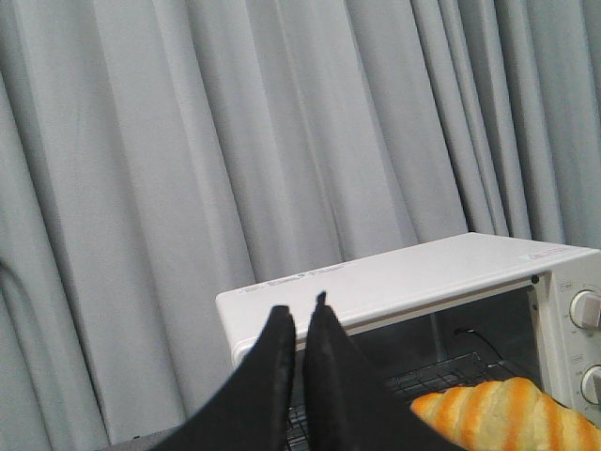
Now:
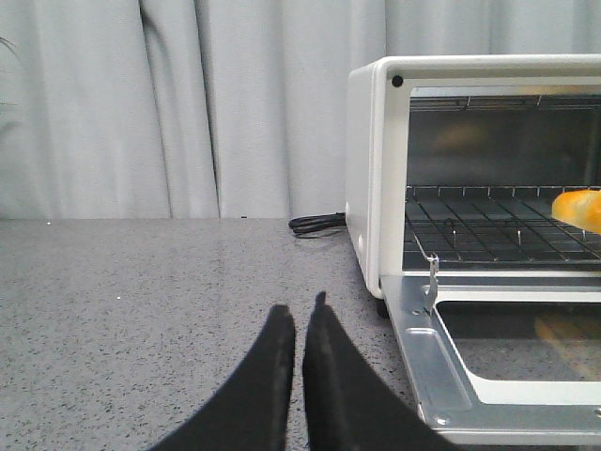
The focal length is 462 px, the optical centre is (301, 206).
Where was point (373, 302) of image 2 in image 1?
out of view
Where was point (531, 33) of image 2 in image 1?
[362, 207]
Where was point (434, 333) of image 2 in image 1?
out of view
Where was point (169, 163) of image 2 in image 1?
[43, 402]
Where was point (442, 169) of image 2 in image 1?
hidden
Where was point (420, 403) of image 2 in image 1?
out of view
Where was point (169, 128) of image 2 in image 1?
[38, 366]
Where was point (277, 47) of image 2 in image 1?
[142, 261]
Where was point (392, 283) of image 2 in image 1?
out of view
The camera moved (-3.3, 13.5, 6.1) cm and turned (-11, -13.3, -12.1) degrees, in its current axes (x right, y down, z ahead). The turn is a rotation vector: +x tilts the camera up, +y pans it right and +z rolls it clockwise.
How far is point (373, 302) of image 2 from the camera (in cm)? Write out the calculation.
Match in image 1: out of view, so can't triangulate
Depth ≈ 41.1 cm
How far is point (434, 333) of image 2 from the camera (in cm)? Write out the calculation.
Match in image 1: out of view, so can't triangulate
Depth ≈ 29.0 cm
